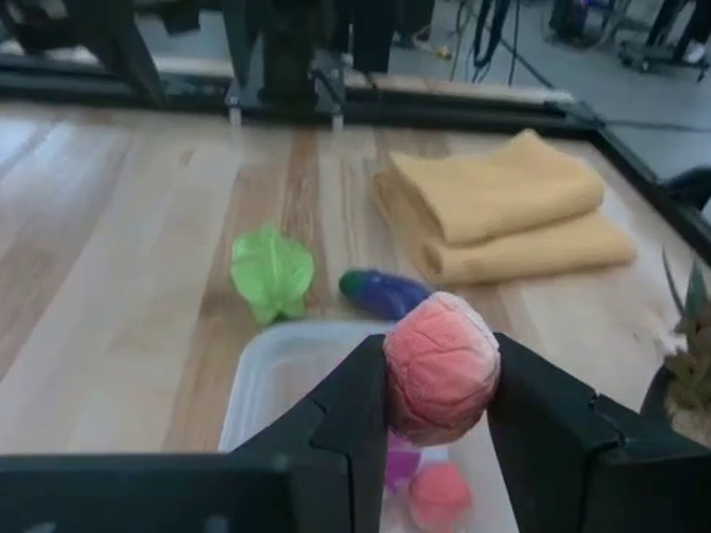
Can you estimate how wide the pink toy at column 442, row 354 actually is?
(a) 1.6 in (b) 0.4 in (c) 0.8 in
c
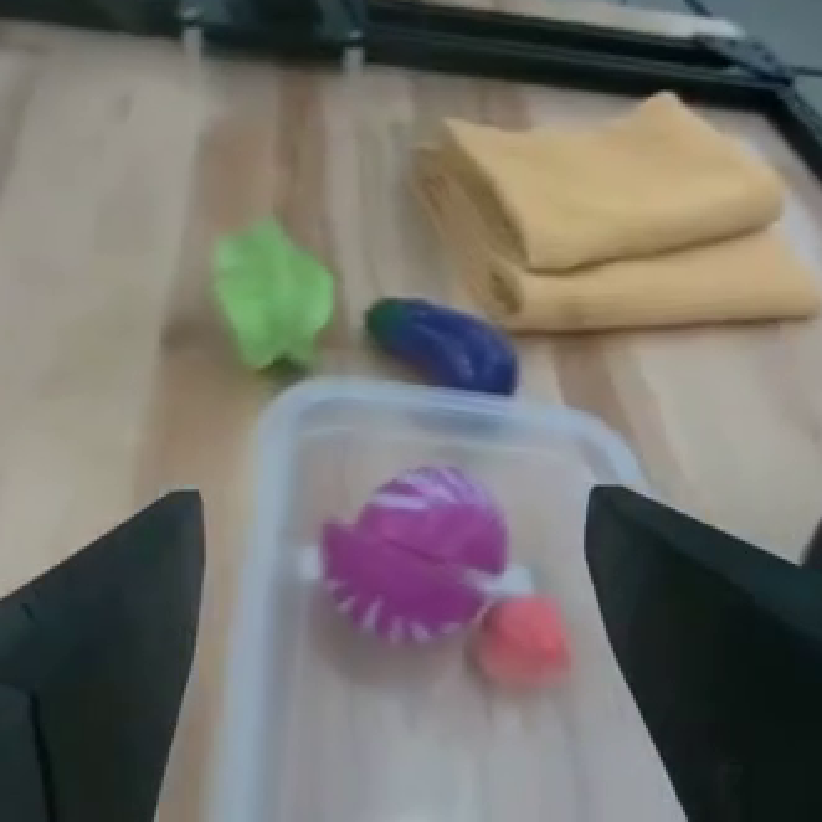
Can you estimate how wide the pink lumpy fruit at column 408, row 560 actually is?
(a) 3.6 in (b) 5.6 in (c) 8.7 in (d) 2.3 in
d
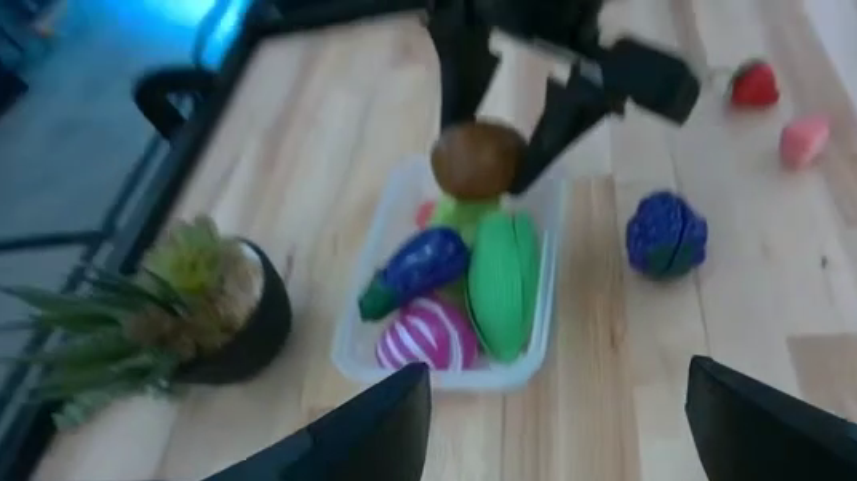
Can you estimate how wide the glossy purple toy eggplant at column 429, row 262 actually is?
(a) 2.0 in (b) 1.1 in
b
